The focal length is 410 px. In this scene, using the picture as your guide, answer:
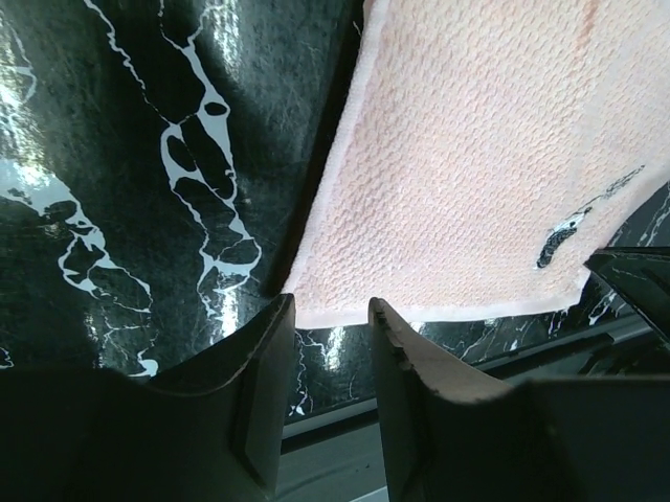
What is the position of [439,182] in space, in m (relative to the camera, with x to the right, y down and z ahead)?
(0.048, -0.034, 0.192)

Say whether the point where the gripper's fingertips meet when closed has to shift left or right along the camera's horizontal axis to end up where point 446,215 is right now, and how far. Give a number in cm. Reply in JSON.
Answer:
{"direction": "right", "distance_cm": 5.8}

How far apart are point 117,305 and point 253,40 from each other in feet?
0.38

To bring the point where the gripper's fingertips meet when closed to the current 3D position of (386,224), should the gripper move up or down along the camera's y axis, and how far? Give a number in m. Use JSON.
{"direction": "up", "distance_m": 0.034}

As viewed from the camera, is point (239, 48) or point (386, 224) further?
point (386, 224)

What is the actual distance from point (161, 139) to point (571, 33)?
0.17 metres

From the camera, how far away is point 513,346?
34.7 cm

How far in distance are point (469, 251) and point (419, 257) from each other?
3.5cm

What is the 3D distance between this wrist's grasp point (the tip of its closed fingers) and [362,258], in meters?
0.06

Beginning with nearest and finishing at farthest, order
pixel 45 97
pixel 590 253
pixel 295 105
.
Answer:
pixel 45 97
pixel 295 105
pixel 590 253

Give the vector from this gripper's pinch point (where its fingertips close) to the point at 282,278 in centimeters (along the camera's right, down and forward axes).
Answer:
(-2.4, -0.8, 4.5)

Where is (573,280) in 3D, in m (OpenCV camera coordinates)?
(0.175, 0.019, 0.300)

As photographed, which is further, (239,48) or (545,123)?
(545,123)

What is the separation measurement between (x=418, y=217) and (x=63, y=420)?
181 millimetres

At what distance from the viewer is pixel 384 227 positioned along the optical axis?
0.20 m

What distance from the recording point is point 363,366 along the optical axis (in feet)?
0.88

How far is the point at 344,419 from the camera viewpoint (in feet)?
0.99

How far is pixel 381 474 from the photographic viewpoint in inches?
14.89

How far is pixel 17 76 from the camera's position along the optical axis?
111mm

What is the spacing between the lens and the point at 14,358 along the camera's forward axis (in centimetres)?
15.9

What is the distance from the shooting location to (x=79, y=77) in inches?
4.61

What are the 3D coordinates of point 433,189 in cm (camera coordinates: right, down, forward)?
(4.6, -3.1, 19.3)

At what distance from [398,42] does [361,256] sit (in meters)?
0.10

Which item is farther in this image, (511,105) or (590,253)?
(590,253)

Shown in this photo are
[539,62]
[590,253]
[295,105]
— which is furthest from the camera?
[590,253]

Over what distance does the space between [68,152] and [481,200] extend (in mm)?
179

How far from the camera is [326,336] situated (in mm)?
233
